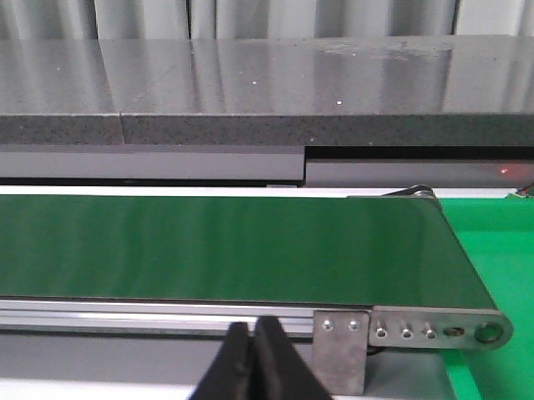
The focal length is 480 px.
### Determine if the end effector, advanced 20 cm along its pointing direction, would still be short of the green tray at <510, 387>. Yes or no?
no

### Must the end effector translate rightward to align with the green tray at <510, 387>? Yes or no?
yes

